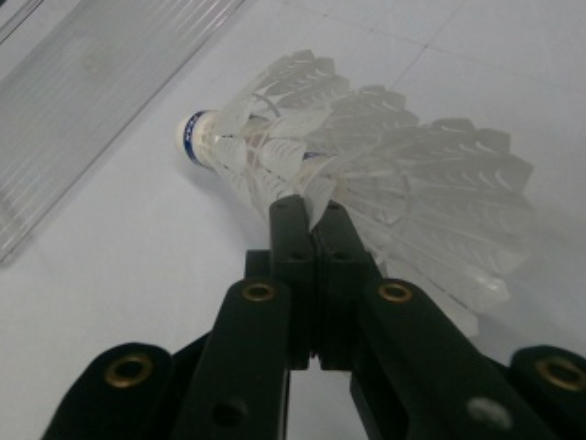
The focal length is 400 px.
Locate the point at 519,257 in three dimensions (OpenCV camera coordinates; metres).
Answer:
(0.065, 0.011, 0.117)

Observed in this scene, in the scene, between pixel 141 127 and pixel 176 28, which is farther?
pixel 176 28

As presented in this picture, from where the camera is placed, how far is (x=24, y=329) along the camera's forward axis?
0.188m

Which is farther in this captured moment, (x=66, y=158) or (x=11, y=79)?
(x=11, y=79)

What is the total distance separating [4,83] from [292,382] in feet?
1.031

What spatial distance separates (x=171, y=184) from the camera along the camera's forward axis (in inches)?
7.74

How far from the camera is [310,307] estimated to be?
0.268 ft

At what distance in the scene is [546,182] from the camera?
14.2 centimetres

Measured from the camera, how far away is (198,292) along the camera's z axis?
166 mm

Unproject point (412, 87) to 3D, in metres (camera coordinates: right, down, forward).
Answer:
(0.052, -0.058, 0.176)

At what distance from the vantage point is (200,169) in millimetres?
194

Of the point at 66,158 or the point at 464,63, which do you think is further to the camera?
the point at 66,158

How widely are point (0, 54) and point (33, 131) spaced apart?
126 millimetres

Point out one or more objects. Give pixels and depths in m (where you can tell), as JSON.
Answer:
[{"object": "shuttlecock", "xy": [379, 175]}, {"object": "blue-banded cork", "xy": [193, 138]}, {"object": "bin", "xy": [52, 120], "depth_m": 0.251}]

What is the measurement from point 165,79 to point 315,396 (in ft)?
0.627

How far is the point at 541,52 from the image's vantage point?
0.164 metres

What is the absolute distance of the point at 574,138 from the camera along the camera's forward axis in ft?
0.477

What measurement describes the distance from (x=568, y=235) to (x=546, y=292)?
0.82 inches
